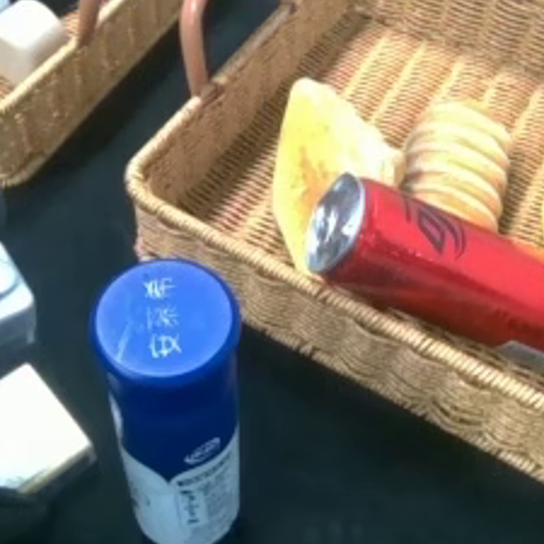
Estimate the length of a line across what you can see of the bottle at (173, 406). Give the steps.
Actual size: about 4.5 cm
Edge pixels: (112, 406), (238, 406)
Size in the image = 238 - 112 = 126 px
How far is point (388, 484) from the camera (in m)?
0.394
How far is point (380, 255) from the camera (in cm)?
36.5
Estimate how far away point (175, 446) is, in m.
0.279
